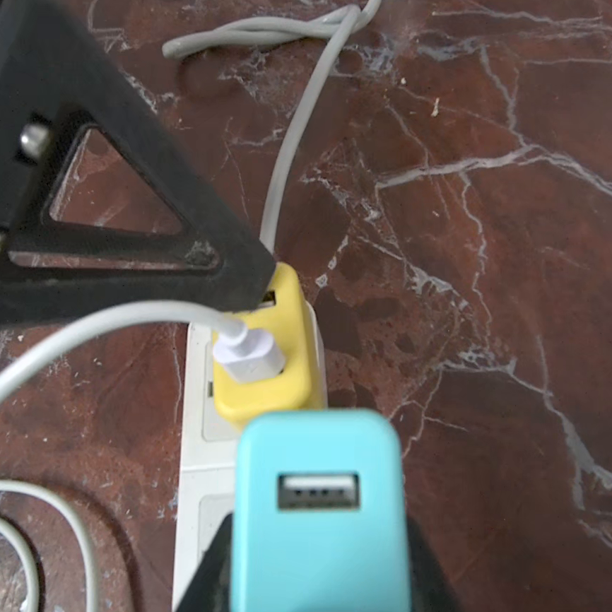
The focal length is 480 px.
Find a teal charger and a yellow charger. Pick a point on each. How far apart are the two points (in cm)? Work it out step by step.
Teal charger: pixel (319, 504), depth: about 7.1 cm
Yellow charger: pixel (296, 390), depth: about 12.5 cm
Difference in the image plane: about 0.6 cm
Depth difference = 12.5 - 7.1 = 5.4 cm
Total distance = sqrt(difference in the image plane^2 + depth difference^2) = sqrt(0.6^2 + 5.4^2) = 5.4 cm
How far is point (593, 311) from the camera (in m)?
0.199
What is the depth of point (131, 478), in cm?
18.7
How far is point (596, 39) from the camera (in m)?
0.267
